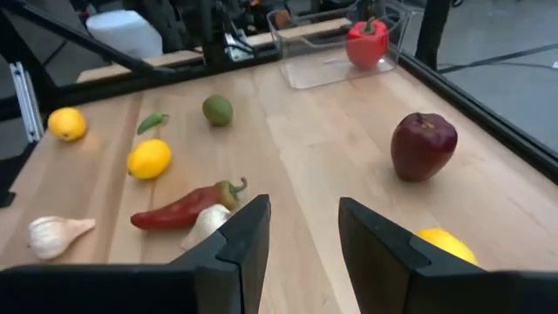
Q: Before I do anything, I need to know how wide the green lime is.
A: Approximately 50 millimeters
